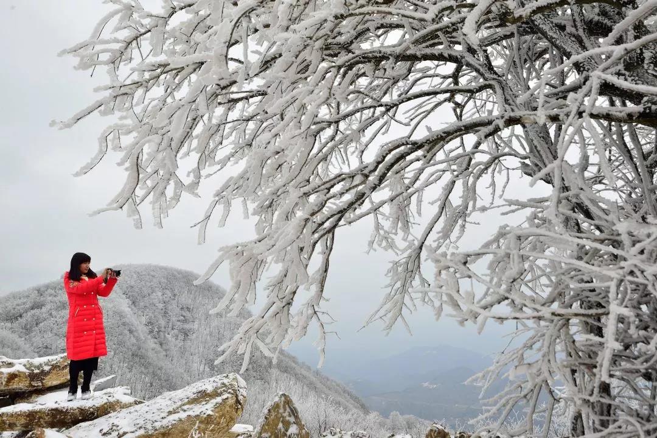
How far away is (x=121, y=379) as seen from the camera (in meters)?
8.77

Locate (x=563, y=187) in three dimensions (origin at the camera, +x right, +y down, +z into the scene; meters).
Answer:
(1.52, -0.20, 2.52)

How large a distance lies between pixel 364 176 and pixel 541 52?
98.8 inches

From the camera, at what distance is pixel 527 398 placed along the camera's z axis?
219cm

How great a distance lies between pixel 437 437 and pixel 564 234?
351 centimetres

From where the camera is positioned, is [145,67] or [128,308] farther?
[128,308]

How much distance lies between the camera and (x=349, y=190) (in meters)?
2.10

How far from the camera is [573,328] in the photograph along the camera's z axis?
2.96 m

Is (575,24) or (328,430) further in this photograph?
(328,430)

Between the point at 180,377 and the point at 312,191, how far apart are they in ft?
32.5

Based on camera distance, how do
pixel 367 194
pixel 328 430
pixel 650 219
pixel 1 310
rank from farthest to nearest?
pixel 1 310, pixel 328 430, pixel 367 194, pixel 650 219

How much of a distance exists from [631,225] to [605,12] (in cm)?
151

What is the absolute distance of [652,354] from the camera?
1.78 meters

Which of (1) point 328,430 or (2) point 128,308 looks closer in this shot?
(1) point 328,430

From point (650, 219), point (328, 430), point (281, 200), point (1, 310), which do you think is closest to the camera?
point (650, 219)

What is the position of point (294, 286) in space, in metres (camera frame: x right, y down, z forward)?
(-0.19, 0.37, 2.15)

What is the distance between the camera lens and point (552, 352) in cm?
171

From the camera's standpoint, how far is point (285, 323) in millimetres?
2230

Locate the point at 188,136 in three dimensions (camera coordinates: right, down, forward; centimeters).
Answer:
(-76, -45, 211)

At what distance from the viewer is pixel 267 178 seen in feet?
7.07

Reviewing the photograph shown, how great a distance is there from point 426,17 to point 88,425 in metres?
5.17

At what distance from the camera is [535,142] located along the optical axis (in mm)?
2547

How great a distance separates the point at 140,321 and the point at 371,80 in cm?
1196
